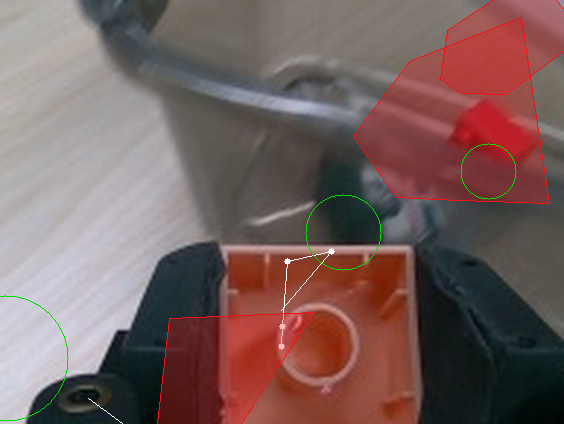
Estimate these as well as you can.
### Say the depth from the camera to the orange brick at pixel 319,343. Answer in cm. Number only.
11.0

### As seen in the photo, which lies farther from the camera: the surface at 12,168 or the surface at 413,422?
surface at 12,168

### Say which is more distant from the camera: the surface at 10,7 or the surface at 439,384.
surface at 10,7

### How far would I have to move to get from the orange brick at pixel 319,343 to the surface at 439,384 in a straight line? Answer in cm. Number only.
2.6

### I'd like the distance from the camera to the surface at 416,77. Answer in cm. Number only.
35.2

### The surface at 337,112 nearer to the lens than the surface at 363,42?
yes

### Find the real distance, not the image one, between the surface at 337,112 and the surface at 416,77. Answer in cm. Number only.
19.7

